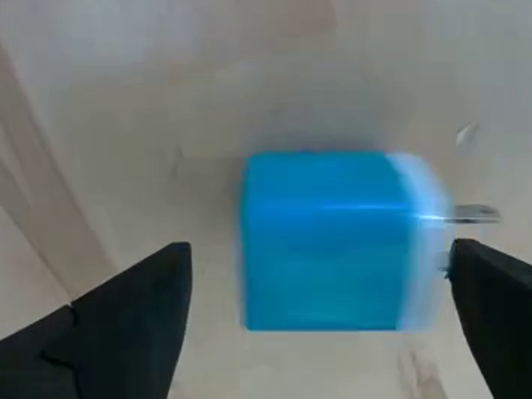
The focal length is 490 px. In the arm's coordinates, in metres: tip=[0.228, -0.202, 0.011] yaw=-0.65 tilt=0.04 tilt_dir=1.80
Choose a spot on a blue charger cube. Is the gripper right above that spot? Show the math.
Blue charger cube: pixel (324, 242)
Spot straight below the gripper: (334, 270)
Gap right in the image ≈ -0.003 m
Gap up in the image ≈ 0.011 m
Image right, in the arm's axes = (cos(yaw), sin(yaw)) = (cos(-0.65), sin(-0.65)) = (0.796, -0.605)
Image up, in the arm's axes = (-sin(yaw), cos(yaw)) = (0.605, 0.796)
Move = gap right * image right + gap up * image up = -0.003 * (0.796, -0.605) + 0.011 * (0.605, 0.796) = (0.004, 0.011) m
Goal = tip + move = (0.228, -0.202) + (0.004, 0.011) = (0.232, -0.191) m
Length of the move = sqrt(0.004^2 + 0.011^2) = 0.012 m
Lined up (within 0.02 m)? 0.012 < 0.02, so yes
